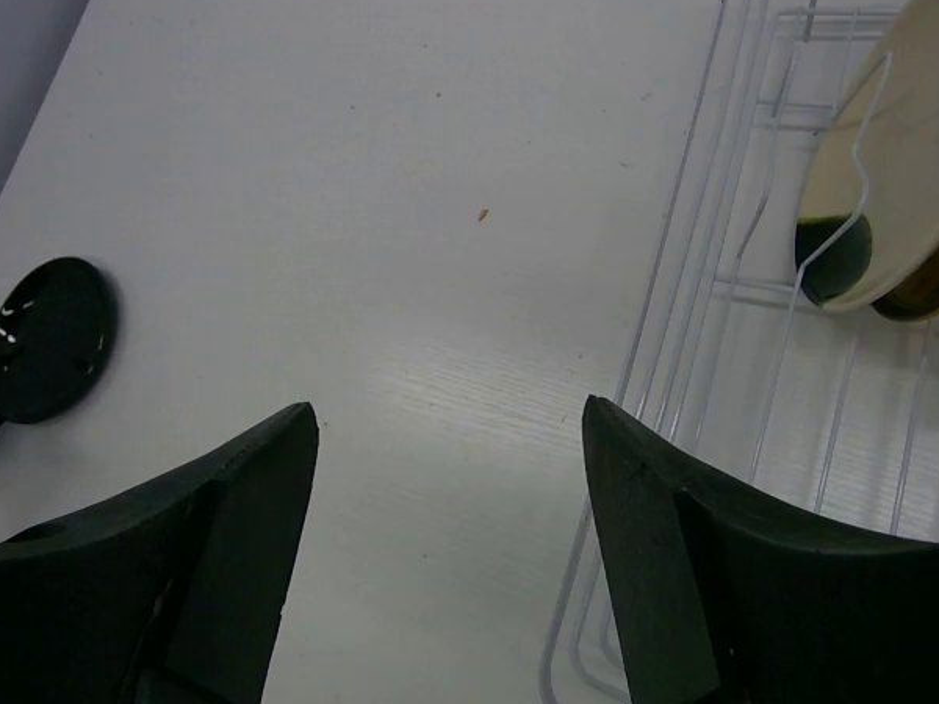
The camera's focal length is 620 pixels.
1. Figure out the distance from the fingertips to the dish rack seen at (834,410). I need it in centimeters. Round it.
26 cm
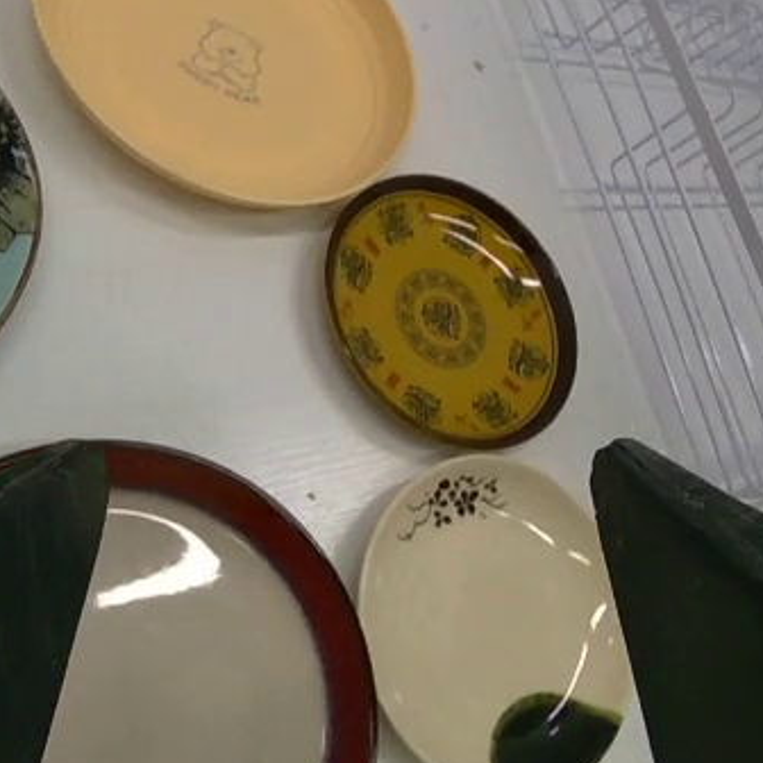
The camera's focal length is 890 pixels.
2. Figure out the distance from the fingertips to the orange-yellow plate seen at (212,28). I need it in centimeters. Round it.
37 cm
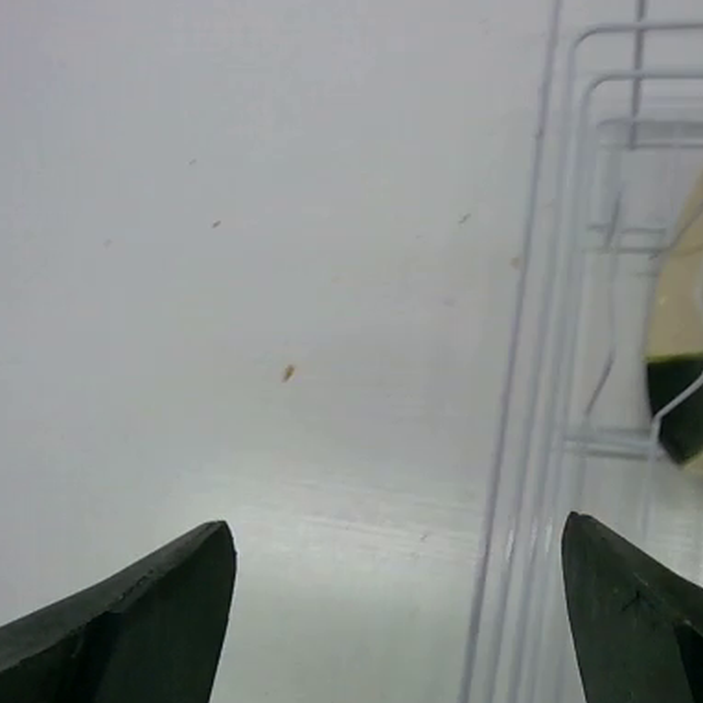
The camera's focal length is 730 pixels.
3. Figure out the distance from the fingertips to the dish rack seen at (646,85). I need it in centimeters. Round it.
36 cm
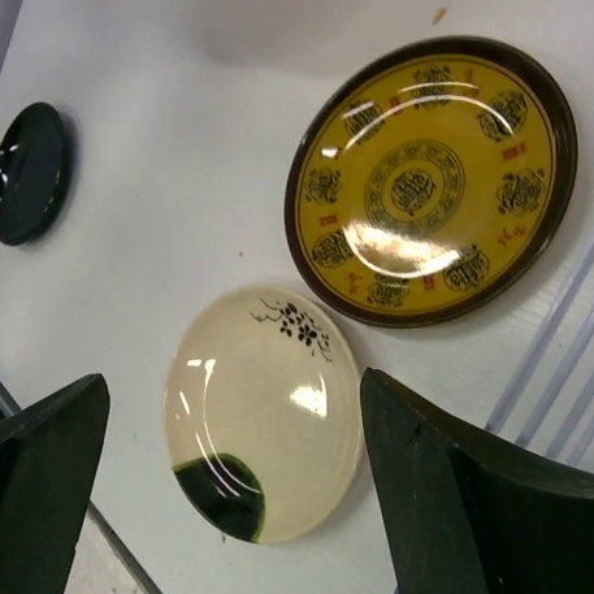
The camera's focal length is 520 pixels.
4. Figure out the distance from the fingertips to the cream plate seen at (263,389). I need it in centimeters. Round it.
17 cm
